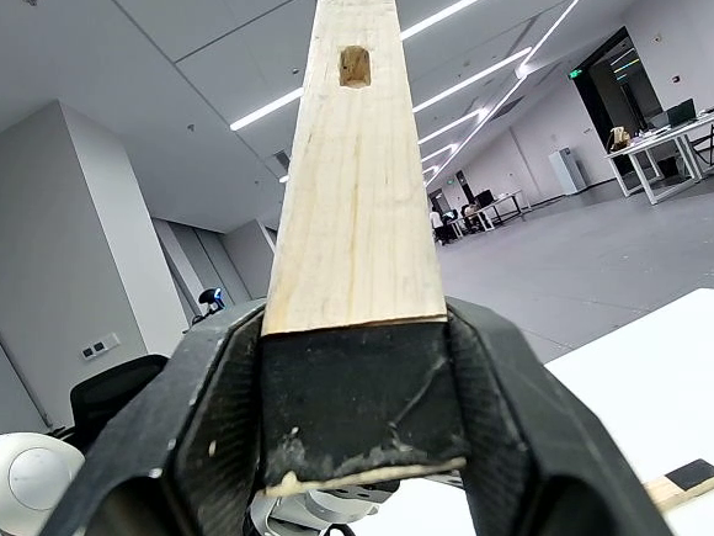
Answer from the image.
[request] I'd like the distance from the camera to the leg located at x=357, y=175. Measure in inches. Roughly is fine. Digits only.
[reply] 4
